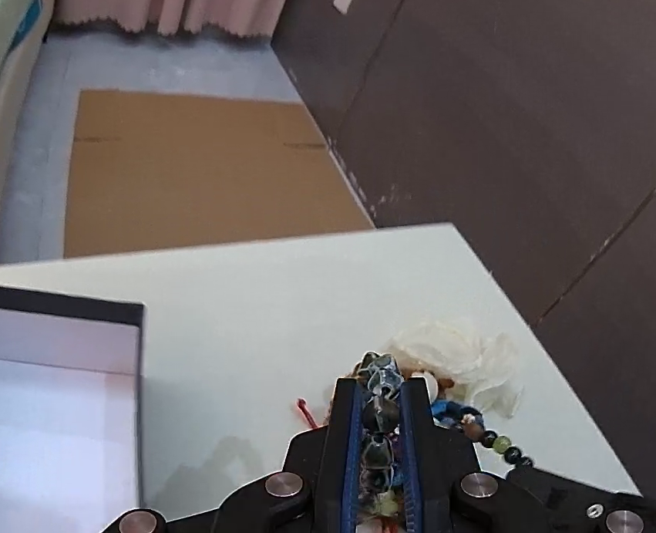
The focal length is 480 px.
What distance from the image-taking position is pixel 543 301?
0.695 m

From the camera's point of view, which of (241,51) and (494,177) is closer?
(494,177)

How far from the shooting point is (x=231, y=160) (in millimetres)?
1081

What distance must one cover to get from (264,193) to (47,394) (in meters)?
0.877

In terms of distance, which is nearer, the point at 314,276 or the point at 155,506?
the point at 155,506

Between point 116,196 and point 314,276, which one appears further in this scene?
point 116,196

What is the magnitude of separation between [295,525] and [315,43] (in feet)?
4.704

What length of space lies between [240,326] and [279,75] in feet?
4.555

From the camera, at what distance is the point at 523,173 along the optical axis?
71.4cm

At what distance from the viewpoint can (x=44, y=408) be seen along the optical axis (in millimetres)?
185

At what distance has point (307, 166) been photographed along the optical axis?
3.829 feet

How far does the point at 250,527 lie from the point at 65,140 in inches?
43.30

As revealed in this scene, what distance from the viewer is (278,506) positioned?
2.84 inches

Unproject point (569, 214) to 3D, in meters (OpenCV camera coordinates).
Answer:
(0.360, -0.080, 0.643)

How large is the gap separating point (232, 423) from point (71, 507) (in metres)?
0.090

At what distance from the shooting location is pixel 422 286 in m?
0.330

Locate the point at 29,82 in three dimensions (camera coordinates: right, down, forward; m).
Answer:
(-0.822, -0.492, 1.033)

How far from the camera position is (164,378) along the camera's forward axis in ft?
0.733

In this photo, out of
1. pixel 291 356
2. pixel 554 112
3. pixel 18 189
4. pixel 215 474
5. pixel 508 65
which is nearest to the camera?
pixel 215 474

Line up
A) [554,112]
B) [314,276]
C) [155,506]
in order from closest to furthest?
[155,506] → [314,276] → [554,112]

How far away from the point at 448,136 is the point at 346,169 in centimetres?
37.2

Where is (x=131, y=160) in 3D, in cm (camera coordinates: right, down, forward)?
(-43.8, -23.1, 96.9)

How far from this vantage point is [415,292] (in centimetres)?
32.4
